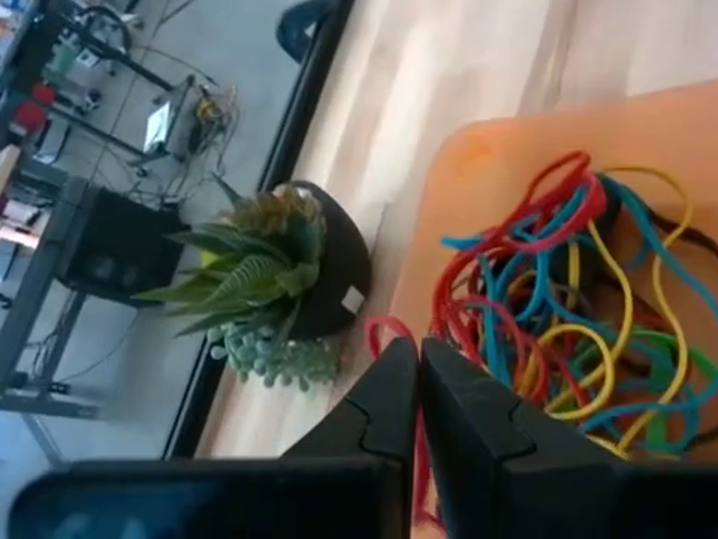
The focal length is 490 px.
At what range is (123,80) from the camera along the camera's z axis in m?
3.772

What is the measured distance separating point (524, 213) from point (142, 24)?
4708 mm

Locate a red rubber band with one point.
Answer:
(392, 333)

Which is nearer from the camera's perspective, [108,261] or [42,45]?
[108,261]

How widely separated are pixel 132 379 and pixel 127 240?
0.701 meters

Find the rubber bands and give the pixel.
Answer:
(594, 330)

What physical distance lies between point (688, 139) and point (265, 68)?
2.698 metres

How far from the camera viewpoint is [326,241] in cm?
26.9

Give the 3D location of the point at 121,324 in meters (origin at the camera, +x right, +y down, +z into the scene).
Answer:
(-1.342, 0.310, 2.773)

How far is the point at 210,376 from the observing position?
0.399 m

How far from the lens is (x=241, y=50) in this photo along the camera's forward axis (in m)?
2.899

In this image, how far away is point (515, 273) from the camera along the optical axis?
0.184 m

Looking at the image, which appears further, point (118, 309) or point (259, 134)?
point (118, 309)

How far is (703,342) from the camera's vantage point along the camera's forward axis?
17.5cm

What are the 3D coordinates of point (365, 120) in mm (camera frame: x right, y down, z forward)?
(6, -117, 383)

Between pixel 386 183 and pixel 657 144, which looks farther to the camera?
pixel 386 183

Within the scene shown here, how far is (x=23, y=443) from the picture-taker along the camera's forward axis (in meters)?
3.185

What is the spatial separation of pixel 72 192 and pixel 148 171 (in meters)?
0.802

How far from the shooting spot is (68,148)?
133.35 inches

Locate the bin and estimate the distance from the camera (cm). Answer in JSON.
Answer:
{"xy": [489, 156], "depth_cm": 21.8}
